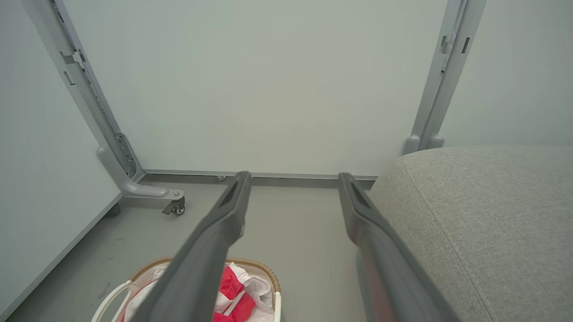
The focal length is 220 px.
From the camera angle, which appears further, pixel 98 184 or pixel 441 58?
pixel 98 184

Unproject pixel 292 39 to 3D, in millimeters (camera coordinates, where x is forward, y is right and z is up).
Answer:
(546, 15, 303)

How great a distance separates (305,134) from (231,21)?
361 millimetres

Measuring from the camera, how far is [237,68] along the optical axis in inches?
23.54

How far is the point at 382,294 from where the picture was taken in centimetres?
6.1

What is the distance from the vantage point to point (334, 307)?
1.602 feet

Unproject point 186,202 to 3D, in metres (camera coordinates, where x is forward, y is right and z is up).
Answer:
(0.794, -0.364, -0.157)

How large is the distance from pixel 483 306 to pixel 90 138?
87.8cm

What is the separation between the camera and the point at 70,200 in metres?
0.560

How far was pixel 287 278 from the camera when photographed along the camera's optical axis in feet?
1.802

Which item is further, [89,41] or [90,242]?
[90,242]

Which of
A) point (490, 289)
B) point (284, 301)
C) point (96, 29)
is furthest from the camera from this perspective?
point (96, 29)

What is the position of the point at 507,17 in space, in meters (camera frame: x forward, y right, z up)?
(0.468, 0.507, 0.327)

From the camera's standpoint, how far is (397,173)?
385mm

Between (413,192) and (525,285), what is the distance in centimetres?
16.2

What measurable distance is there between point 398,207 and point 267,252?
39.9cm

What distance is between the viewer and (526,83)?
53.6cm

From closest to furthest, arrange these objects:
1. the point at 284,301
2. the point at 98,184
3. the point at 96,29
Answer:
the point at 284,301 → the point at 96,29 → the point at 98,184

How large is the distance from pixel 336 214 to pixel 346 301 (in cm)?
26.6

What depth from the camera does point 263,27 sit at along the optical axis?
53.8 cm

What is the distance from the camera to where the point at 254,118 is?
676 millimetres

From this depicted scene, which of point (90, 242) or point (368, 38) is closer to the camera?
point (368, 38)

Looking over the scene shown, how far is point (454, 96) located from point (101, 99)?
3.426 feet
